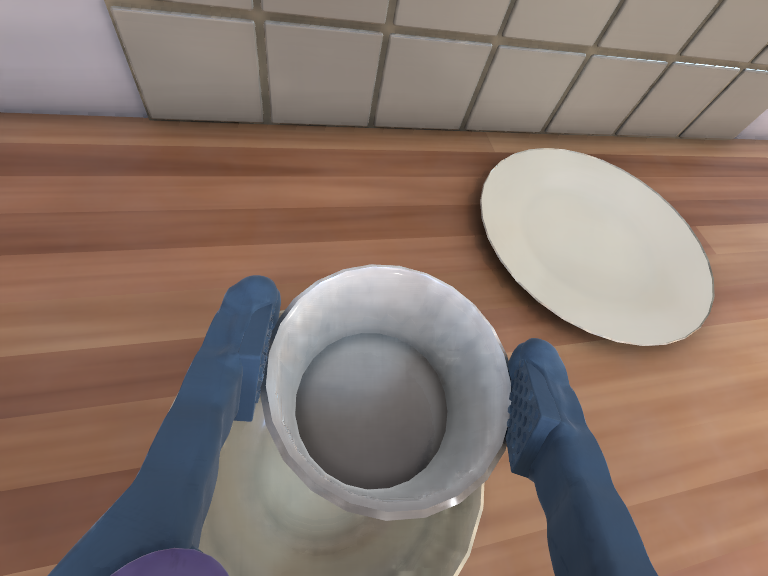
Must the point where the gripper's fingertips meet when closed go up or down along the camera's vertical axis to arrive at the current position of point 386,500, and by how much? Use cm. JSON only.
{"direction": "down", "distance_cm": 4.2}

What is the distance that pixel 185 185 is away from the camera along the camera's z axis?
0.329 metres

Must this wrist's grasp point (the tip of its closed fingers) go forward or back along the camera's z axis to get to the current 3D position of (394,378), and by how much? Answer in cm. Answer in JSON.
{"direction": "forward", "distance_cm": 3.2}

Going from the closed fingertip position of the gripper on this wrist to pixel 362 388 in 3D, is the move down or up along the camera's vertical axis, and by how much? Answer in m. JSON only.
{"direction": "down", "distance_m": 0.023}

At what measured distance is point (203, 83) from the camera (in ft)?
1.108

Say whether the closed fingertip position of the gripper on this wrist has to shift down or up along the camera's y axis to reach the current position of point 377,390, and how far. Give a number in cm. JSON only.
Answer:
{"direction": "down", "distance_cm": 2.4}

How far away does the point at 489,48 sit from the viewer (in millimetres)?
361

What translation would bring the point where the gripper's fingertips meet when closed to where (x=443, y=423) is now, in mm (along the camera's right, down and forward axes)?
(22, 37, 26)

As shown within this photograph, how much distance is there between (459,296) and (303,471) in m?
0.079

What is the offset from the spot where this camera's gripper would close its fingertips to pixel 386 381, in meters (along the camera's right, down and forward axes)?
(-0.002, 0.021, 0.031)

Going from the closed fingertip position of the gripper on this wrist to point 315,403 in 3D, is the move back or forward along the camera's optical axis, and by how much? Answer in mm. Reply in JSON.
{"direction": "forward", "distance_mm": 21}

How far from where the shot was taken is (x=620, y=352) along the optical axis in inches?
12.69

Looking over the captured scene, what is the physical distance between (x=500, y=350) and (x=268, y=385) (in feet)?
0.258

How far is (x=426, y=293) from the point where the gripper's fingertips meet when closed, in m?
0.027

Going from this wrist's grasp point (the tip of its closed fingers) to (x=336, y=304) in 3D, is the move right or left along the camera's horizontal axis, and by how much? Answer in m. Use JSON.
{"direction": "left", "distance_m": 0.022}

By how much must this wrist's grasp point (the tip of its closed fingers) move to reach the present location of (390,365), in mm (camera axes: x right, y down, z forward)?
(-1, 14, 35)

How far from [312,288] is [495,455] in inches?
3.13

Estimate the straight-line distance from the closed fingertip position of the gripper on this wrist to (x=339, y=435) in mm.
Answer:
46

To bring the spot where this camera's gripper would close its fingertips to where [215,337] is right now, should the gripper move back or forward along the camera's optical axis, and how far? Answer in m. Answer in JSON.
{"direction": "back", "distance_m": 0.035}

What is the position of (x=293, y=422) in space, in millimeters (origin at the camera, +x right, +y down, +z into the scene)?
(-33, 49, 140)
